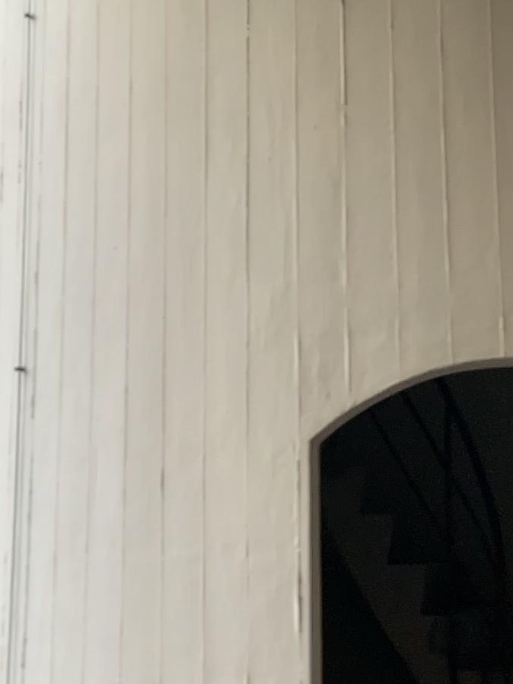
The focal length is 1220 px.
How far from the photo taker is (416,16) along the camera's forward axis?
3.01 metres

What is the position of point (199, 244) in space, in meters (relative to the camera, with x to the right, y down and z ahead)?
(-0.14, -0.24, 3.06)

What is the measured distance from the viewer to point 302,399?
2881mm

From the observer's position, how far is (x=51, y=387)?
3282 millimetres

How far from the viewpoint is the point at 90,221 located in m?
3.25

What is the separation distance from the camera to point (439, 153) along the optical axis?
2941mm

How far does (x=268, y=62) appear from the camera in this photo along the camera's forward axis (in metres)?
3.07

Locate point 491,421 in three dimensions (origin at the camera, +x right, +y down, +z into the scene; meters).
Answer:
(0.93, 0.32, 4.82)

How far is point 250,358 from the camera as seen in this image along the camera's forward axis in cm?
295

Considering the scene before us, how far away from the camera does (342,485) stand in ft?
15.2

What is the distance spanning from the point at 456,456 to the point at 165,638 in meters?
1.92

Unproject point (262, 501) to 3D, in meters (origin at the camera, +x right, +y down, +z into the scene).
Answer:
(0.01, 0.38, 2.88)

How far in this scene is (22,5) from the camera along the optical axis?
3.61 m
